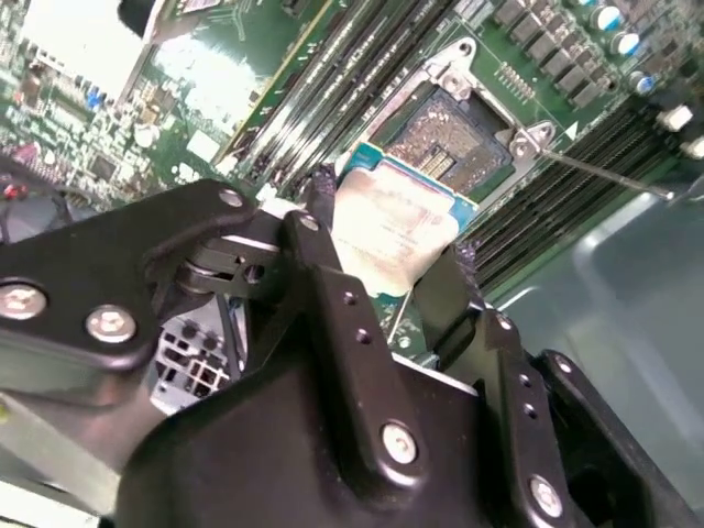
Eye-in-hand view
Tell me how far into the scene point (663, 477) sits, measured from the camera. Answer: 87 mm
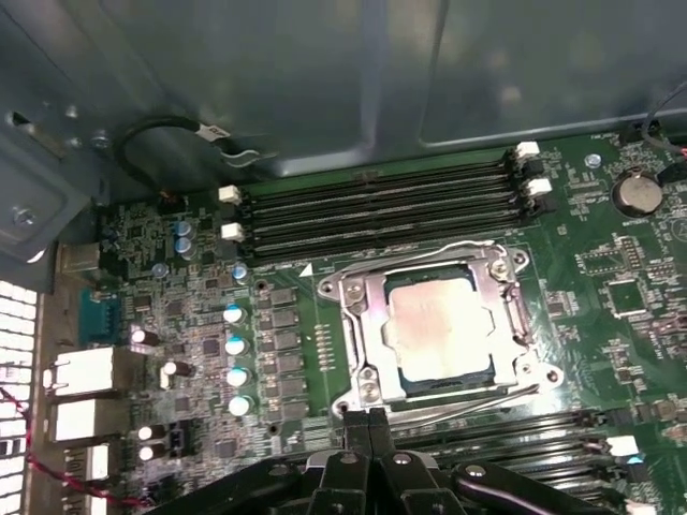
Tell me how far into the scene point (289, 324) sits, measured from the camera. Answer: 196 mm
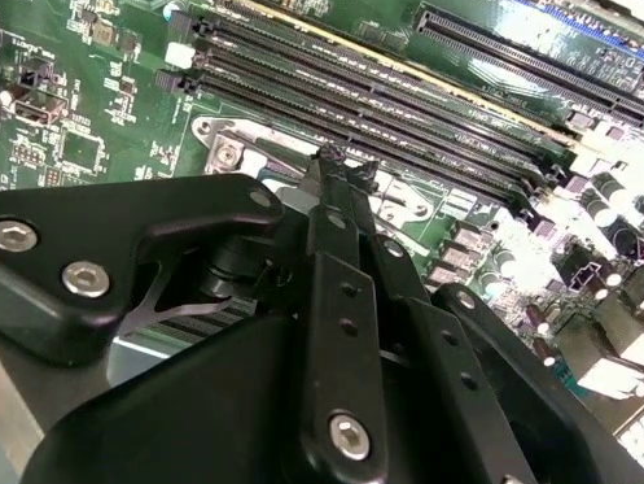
Tell me how far into the scene point (630, 161) sits, measured from the camera. Answer: 203 mm
